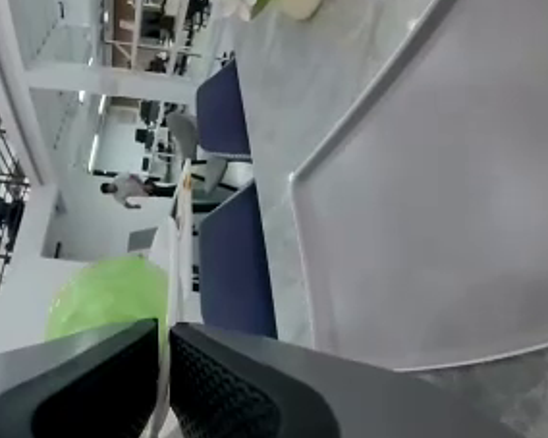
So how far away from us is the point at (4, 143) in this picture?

10.1 feet, roughly.

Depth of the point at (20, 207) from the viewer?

The point at (20, 207) sits about 12.1 feet away.

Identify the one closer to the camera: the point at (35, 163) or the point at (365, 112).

That's the point at (365, 112).

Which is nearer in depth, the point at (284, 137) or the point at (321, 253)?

The point at (321, 253) is closer.

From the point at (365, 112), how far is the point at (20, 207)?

Somewhere around 18.0 feet.

